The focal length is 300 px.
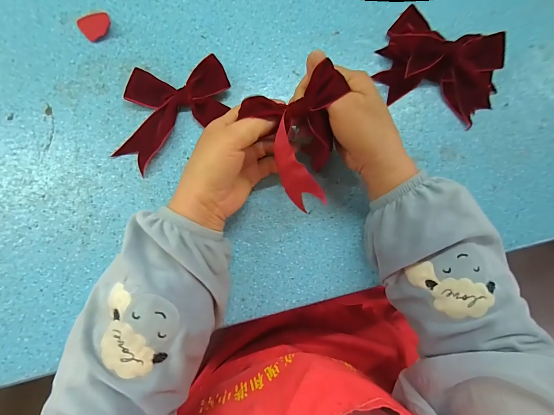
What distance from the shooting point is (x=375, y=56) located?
14.20 inches

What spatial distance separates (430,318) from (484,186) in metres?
0.180

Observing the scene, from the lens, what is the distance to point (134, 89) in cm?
32.0

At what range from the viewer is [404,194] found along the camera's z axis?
25.7 cm

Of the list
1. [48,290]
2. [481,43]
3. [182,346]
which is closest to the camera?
[182,346]

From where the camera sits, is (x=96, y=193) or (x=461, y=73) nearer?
(x=96, y=193)

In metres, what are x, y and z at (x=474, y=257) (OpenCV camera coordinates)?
(0.174, 0.044, 0.258)

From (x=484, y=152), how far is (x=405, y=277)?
195 millimetres

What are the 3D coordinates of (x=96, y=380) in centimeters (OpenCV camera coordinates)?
(-13.4, 12.8, 21.7)

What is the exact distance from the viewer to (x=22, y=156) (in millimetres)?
311

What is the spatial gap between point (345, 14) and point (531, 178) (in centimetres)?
29.7

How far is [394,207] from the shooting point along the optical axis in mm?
261

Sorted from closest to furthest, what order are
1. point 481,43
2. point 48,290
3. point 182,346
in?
point 182,346 → point 48,290 → point 481,43

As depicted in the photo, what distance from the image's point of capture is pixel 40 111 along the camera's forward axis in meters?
0.320

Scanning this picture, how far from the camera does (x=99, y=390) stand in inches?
8.45

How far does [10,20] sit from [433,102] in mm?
494

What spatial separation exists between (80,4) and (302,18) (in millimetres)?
258

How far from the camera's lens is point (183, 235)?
238mm

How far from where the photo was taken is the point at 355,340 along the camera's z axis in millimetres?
407

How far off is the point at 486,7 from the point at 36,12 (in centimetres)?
54.9

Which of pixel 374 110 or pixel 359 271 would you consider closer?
pixel 374 110

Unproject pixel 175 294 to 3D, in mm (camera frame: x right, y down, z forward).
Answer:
(-81, 70, 233)

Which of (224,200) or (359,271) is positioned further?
(359,271)
